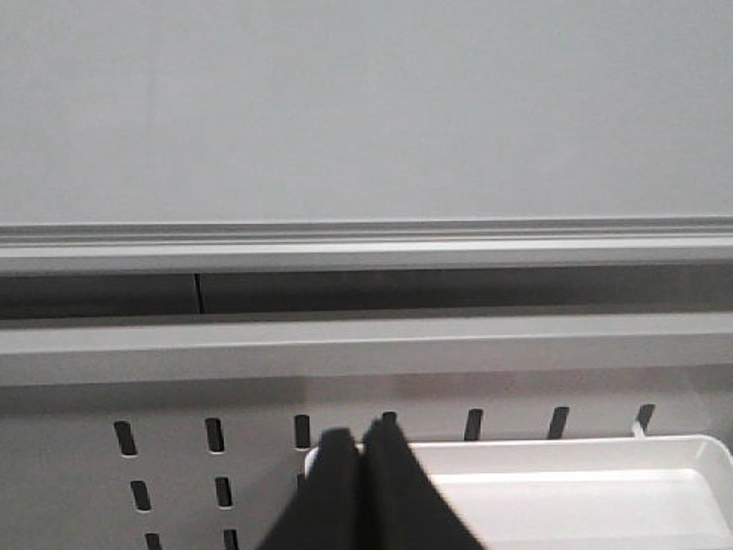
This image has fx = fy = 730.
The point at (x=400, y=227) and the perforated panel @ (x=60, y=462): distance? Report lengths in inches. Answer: 7.7 inches
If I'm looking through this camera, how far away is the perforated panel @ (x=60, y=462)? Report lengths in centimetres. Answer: 33.9 centimetres
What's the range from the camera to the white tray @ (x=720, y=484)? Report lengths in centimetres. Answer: 32.8 centimetres
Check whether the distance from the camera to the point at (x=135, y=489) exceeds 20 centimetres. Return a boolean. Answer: True
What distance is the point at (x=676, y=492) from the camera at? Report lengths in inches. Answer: 13.1 inches
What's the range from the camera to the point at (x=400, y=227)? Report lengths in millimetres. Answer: 270 millimetres
